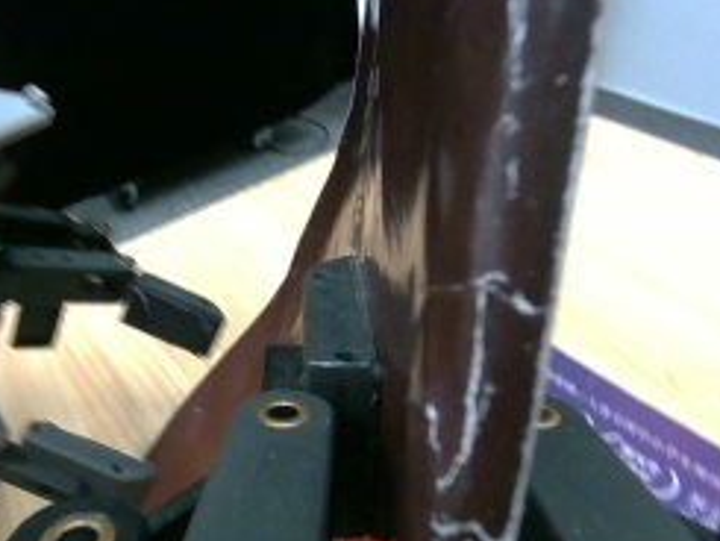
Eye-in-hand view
What's the z-distance of the spot at [216, 321] from the camera in m?
0.25
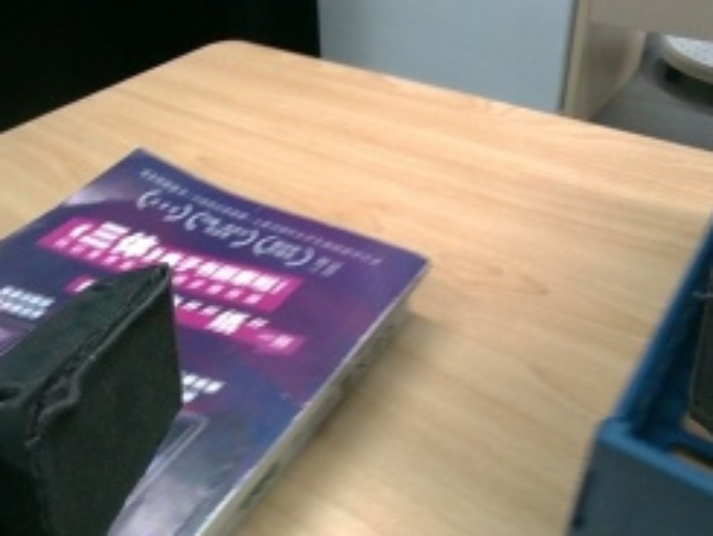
What's the z-distance of the spot at [536, 295] from the camera in m?
0.31
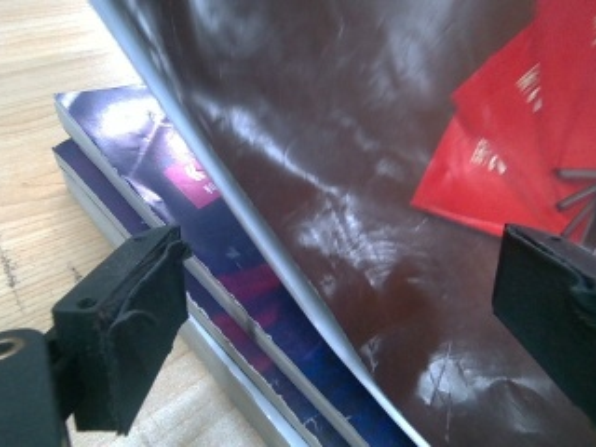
What's the z-distance of the spot at [140, 421] from the camera in m?
0.13
